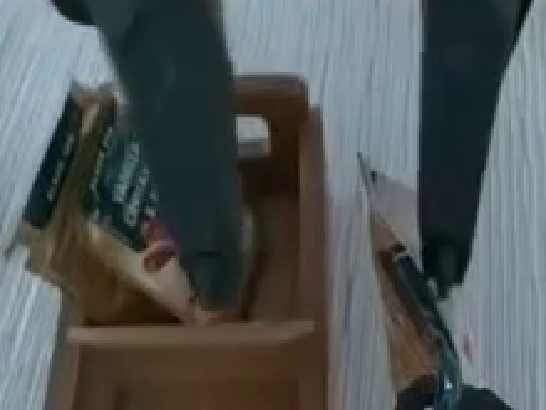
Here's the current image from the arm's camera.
Q: What's the distance between the point at [308, 123] and the point at [512, 93], in centimetres?
A: 11.4cm
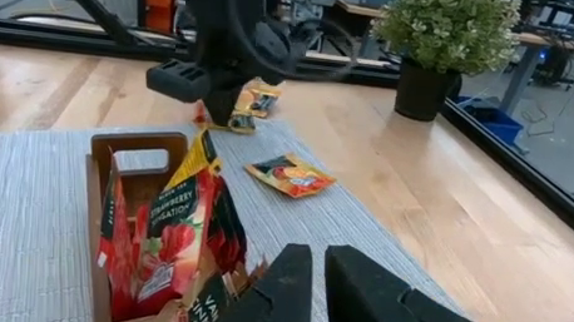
Q: What's the distance between the potted plant at [444, 25] and the point at [514, 173], in centimetres?
A: 20.2cm
